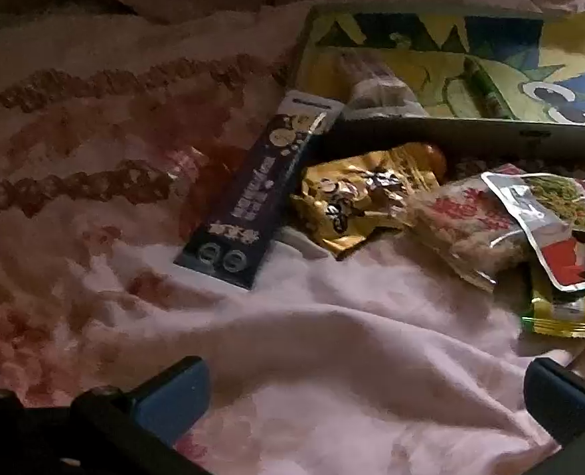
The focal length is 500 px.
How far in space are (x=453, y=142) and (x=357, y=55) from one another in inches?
5.13

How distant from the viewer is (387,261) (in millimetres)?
281

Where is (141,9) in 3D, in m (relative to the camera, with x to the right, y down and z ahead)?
(-0.217, -0.309, 0.605)

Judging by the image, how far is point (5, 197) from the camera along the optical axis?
0.354 meters

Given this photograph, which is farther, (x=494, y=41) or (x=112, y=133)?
(x=494, y=41)

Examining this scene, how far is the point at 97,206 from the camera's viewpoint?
1.087 ft

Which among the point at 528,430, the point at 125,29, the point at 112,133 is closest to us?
the point at 528,430

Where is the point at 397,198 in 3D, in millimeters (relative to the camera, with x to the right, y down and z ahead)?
(65, -24, 304)

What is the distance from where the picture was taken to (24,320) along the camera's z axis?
0.851 feet

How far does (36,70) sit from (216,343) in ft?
1.474

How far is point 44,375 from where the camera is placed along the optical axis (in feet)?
0.752

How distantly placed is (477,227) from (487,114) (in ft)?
0.589

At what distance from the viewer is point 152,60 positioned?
1.641 feet

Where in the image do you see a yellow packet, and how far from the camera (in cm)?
[574, 312], 21.9 cm

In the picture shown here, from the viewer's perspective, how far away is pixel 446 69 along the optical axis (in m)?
0.453

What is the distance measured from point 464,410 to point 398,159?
0.185 metres

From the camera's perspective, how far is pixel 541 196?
272mm

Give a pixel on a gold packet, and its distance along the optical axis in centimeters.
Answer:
[355,194], 30.0 centimeters

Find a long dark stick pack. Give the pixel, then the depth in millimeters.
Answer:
(256,194), 286 millimeters

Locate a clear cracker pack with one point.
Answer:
(463, 226)

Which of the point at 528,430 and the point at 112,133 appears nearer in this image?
the point at 528,430
